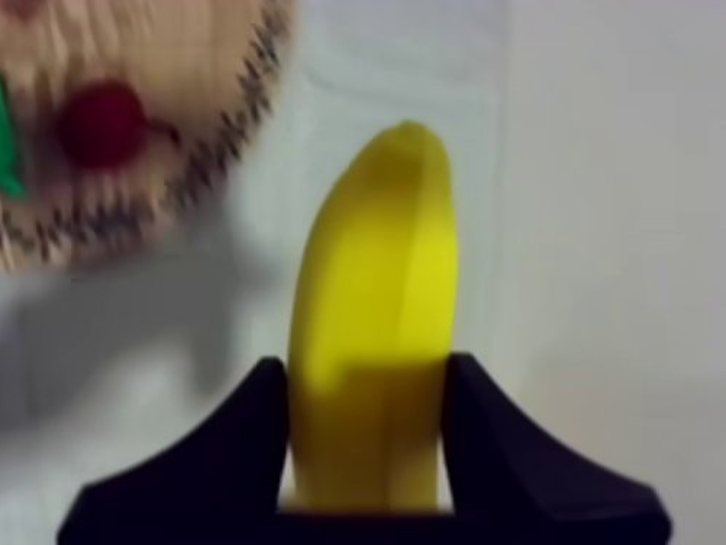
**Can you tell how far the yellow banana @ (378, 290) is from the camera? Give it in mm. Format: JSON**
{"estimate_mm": 116}

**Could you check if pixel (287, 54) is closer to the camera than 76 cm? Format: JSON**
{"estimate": true}

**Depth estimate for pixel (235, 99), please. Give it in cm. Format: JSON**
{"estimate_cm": 31.7}

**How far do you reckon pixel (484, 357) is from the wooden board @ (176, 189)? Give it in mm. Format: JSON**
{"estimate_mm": 298}

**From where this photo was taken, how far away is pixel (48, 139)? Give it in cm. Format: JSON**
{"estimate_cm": 26.1}

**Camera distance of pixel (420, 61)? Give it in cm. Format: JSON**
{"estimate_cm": 40.7}

